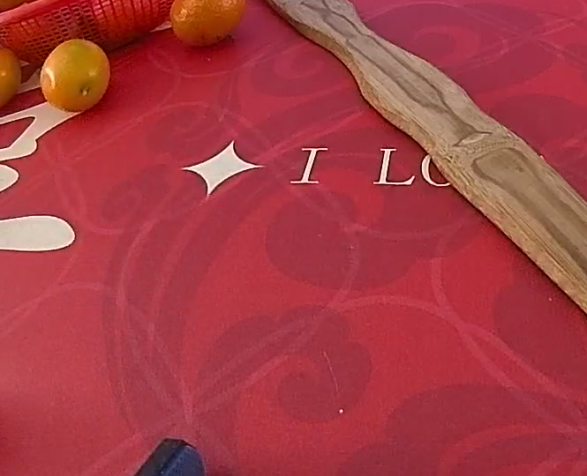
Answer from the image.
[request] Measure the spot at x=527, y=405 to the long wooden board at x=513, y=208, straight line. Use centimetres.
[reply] 5.6
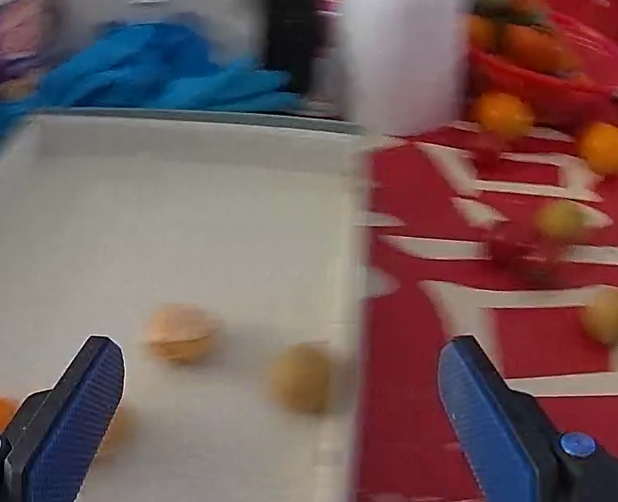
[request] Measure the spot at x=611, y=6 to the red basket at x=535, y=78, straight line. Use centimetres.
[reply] 131.7
